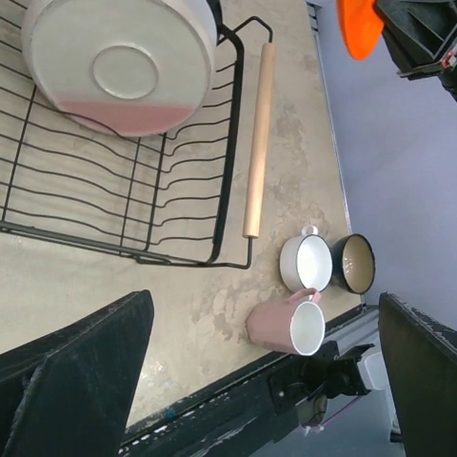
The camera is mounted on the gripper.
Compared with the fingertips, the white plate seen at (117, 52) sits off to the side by 6.9 inches left.
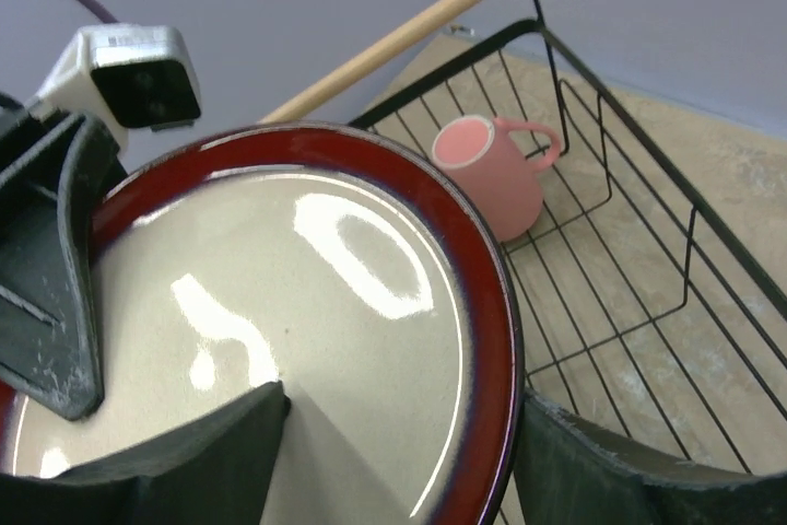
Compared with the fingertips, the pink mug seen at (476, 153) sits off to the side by 2.8 inches right.
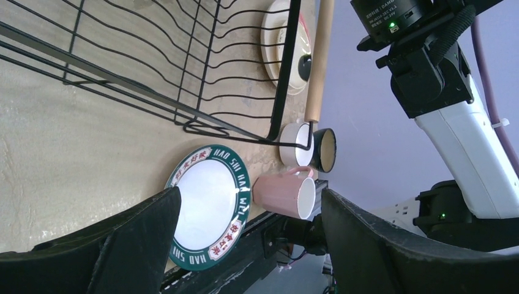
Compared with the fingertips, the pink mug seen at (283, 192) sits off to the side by 1.8 inches right.
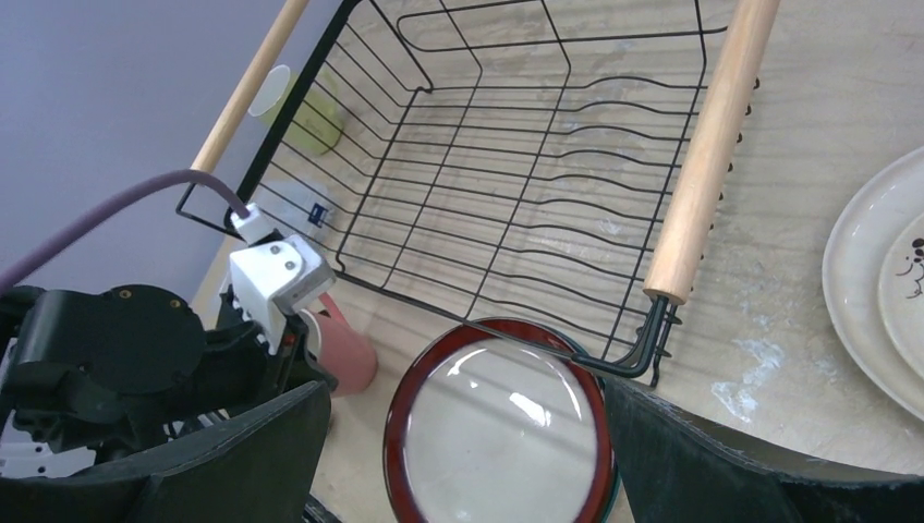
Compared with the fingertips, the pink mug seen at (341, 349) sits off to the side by 4.7 inches left.
